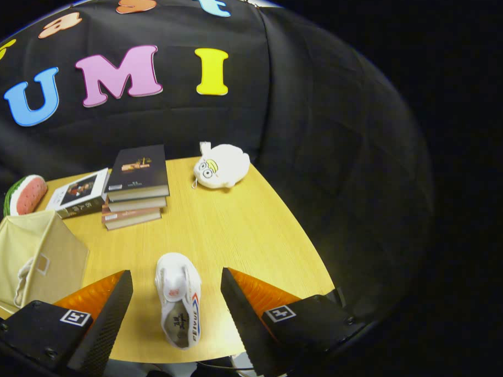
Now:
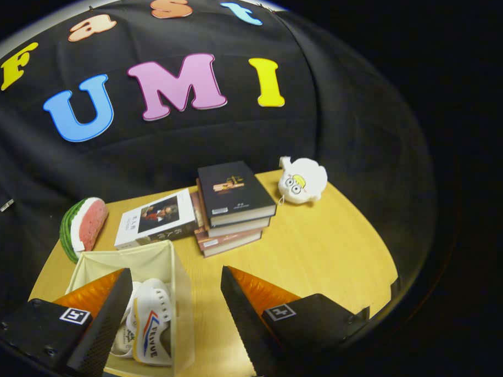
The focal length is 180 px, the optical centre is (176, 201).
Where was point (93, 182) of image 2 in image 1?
[38, 162]
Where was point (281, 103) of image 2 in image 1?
[224, 92]
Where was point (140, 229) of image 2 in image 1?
[62, 203]
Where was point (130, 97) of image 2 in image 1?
[76, 86]
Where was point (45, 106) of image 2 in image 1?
[5, 96]
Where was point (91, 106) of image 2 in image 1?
[41, 95]
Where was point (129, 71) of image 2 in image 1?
[76, 64]
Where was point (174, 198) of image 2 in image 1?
[94, 177]
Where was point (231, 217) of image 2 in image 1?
[125, 193]
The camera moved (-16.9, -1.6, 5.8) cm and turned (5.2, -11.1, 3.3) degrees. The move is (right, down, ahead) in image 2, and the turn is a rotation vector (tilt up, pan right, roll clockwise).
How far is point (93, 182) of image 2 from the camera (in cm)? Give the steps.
In image 1: (38, 162)
Lens distortion: too large to triangulate
Depth by eye ≈ 79.1 cm
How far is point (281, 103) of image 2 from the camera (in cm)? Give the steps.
In image 1: (224, 92)
Lens distortion: too large to triangulate
Depth by eye ≈ 60.8 cm
